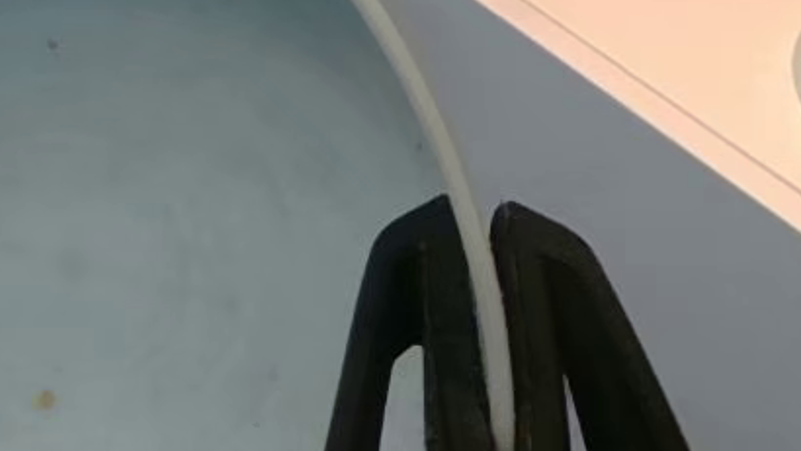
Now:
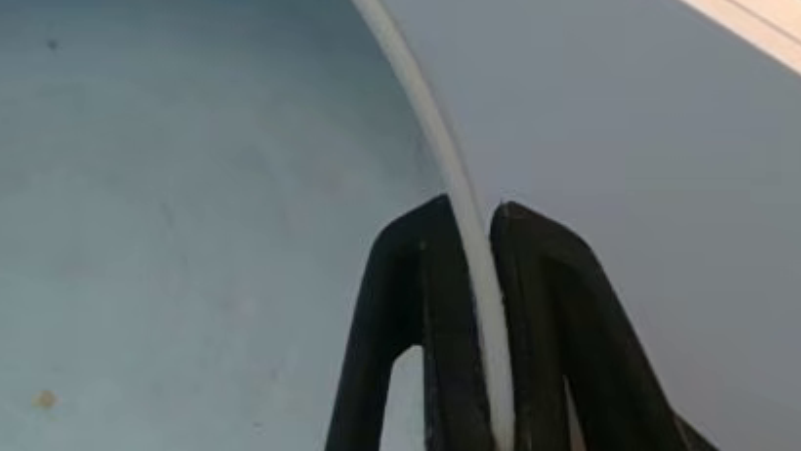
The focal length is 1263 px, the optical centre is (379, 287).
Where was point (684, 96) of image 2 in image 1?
[733, 288]
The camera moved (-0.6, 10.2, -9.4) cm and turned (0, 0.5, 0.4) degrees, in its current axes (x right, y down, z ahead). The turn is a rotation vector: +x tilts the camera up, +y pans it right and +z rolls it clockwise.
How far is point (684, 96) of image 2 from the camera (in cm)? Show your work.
Same point in image 1: (733, 288)
Lens distortion: small
Without the rotation = (733, 288) rotated by (0, -0.5, -0.4) degrees = (721, 286)
Disparity in y = 286 − 96 = 190 px
Pixels from centre = 286 − 287 = -1 px
Depth = (focal length × move down − pixels from centre × move ahead) / disparity = (1263 × 10.2 − (-1) × (-9.4)) / 190 = (12882.6 − 9.4) / 190 = 12873.2 / 190 = 67.8 cm
